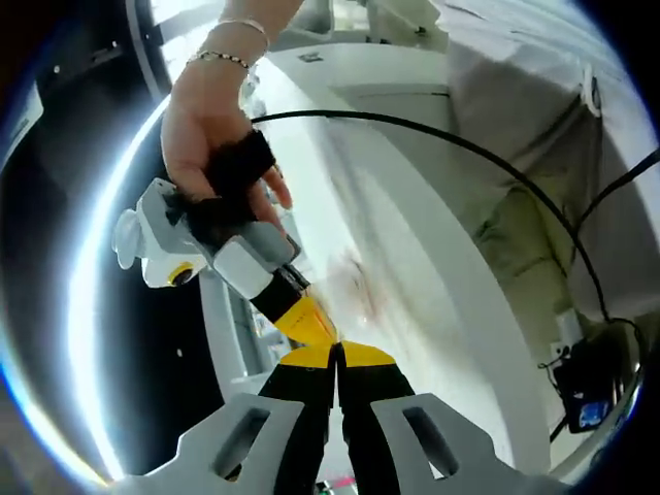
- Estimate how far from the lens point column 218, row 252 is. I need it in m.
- Roughly 0.096 metres
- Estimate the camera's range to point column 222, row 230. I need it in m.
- Roughly 0.102 metres
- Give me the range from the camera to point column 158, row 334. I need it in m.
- Roughly 1.742 metres
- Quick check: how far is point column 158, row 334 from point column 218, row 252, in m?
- Roughly 2.731 metres
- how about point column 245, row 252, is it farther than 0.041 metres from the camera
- Yes
